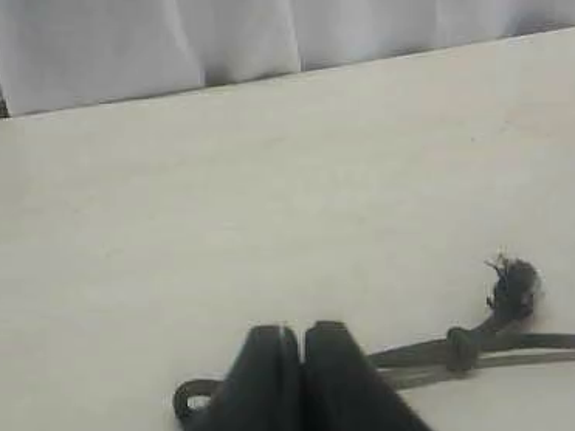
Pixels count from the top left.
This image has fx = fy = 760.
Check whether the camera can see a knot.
Yep.
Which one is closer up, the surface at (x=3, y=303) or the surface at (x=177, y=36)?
surface at (x=3, y=303)
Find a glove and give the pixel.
Not in the image.
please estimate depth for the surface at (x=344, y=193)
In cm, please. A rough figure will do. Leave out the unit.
51
